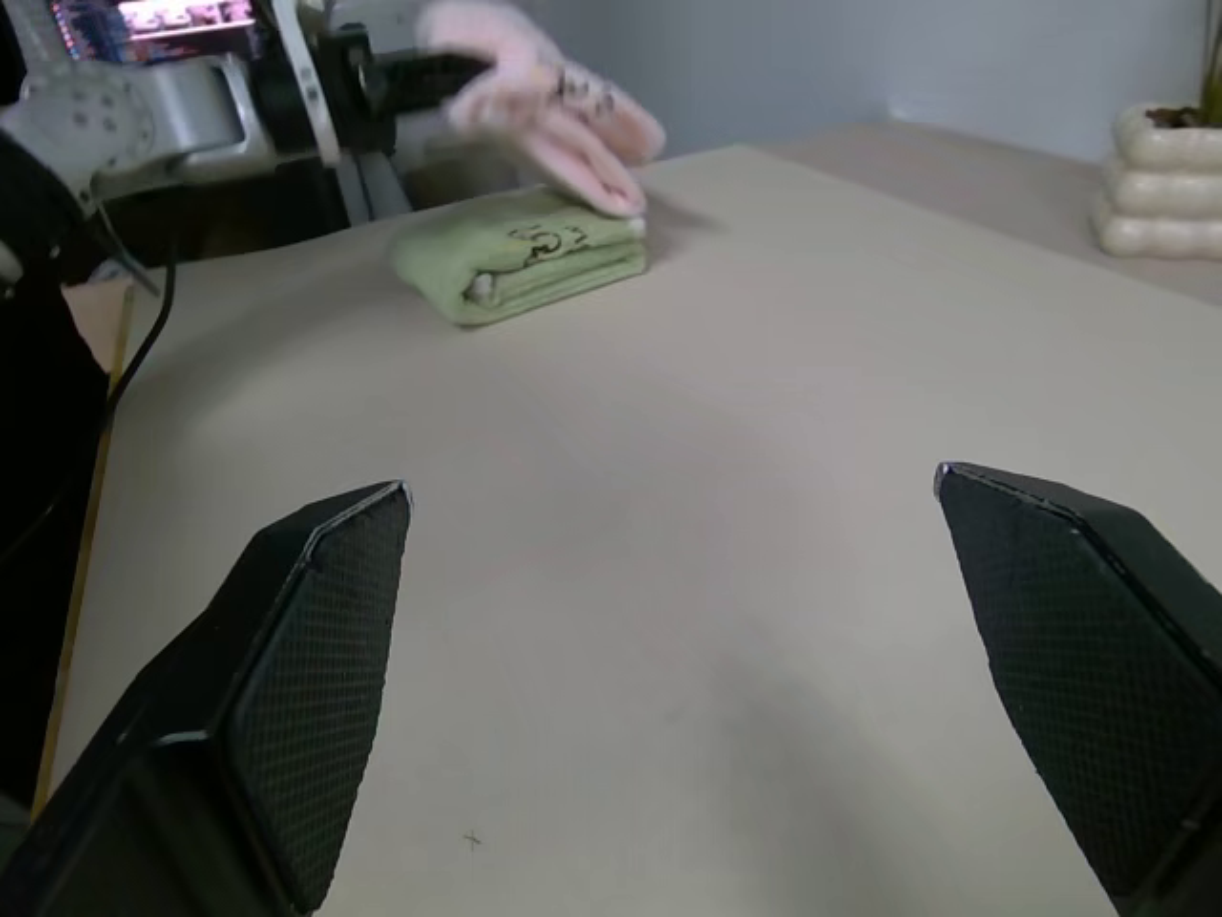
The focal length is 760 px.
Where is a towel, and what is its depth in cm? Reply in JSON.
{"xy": [489, 258], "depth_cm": 47.8}
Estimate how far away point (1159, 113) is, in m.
0.492
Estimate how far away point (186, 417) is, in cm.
42.7
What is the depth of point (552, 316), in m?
0.492
